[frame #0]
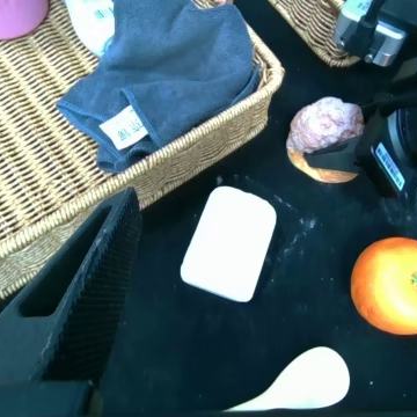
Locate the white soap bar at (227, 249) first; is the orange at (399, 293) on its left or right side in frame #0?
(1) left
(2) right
(2)
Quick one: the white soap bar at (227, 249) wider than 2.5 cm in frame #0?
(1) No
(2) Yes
(2)
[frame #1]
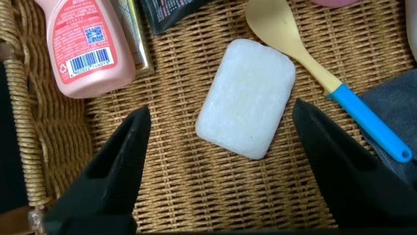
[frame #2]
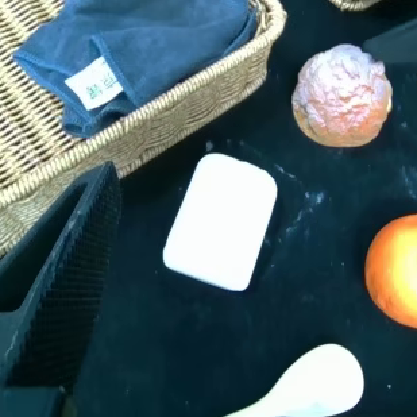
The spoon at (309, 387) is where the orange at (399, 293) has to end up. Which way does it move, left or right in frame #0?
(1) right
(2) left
(2)
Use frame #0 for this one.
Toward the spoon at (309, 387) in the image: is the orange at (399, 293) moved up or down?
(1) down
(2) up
(1)
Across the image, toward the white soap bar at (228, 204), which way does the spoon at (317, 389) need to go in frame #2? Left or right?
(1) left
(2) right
(1)
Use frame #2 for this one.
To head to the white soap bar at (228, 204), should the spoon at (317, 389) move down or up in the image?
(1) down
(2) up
(2)
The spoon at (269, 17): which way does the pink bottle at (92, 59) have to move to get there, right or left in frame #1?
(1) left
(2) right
(2)
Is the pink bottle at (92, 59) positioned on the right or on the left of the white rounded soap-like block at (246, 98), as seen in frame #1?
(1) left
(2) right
(1)
